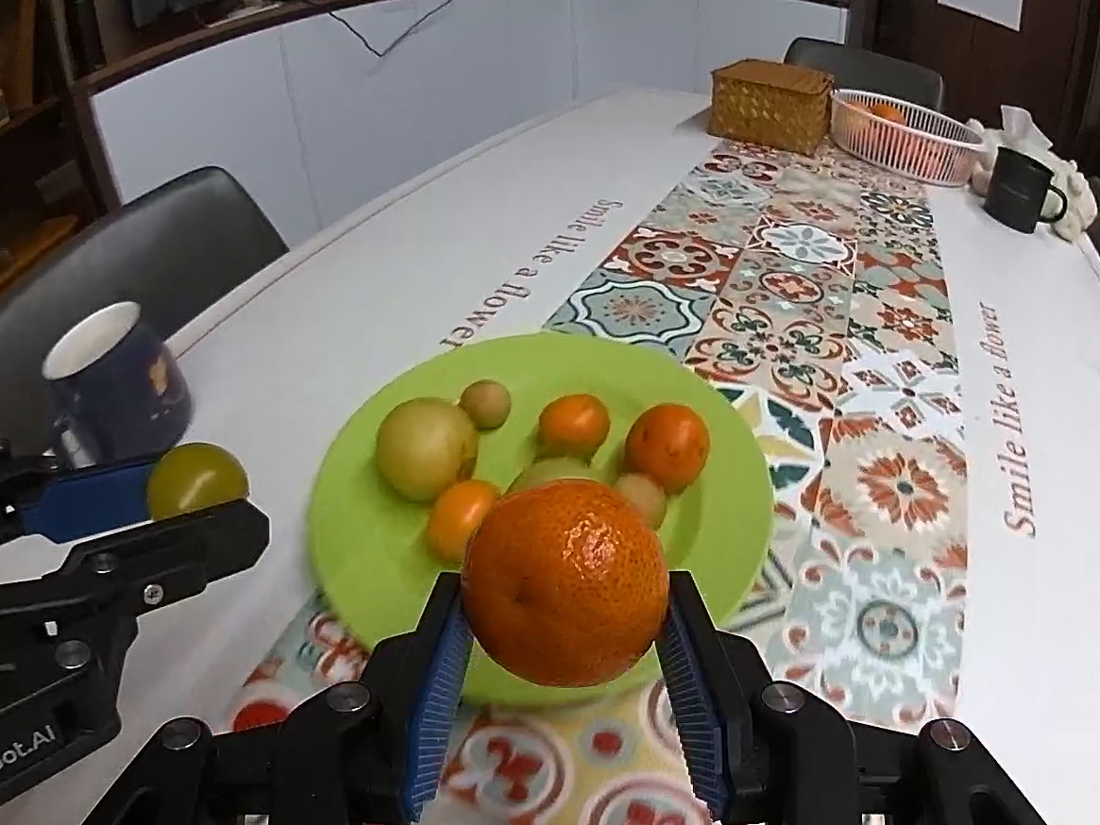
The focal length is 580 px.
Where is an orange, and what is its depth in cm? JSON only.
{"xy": [563, 580], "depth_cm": 9.0}
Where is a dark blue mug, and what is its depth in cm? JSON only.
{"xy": [122, 400], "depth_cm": 27.3}
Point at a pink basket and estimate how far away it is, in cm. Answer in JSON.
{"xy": [935, 149], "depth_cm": 60.6}
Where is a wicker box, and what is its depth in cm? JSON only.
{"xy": [762, 102], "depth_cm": 66.9}
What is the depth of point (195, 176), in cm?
46.1
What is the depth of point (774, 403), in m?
0.333
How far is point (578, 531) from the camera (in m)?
0.095
